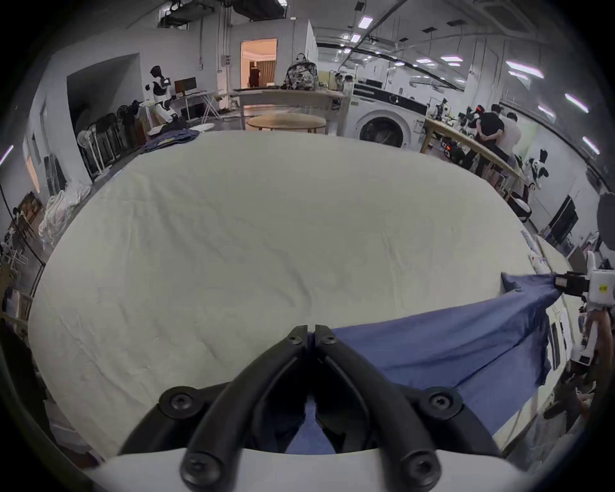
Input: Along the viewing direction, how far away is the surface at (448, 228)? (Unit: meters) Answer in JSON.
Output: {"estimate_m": 0.382}
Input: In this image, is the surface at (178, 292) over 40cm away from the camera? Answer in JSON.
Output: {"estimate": false}
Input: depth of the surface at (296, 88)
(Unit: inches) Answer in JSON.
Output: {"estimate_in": 42.2}
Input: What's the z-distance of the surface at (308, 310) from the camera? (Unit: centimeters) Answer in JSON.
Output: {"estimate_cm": 23.5}
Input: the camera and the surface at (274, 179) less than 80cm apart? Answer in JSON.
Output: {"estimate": true}
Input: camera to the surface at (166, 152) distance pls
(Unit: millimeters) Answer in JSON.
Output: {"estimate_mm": 533}
